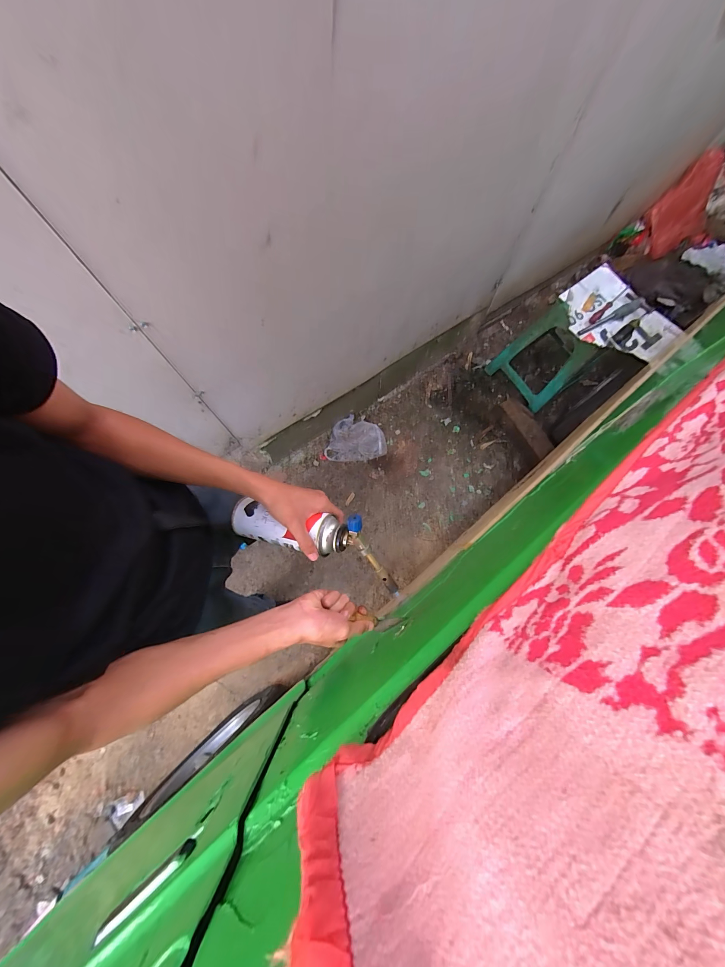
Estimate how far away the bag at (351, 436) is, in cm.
140.7
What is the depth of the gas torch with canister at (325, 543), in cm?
46.8
